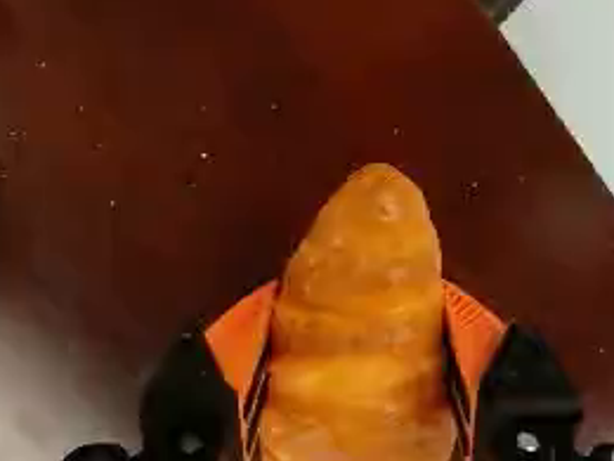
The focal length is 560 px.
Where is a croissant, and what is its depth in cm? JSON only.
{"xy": [357, 424], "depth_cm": 15.8}
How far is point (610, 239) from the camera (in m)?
0.264
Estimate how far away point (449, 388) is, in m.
0.167
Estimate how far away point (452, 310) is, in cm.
17.0
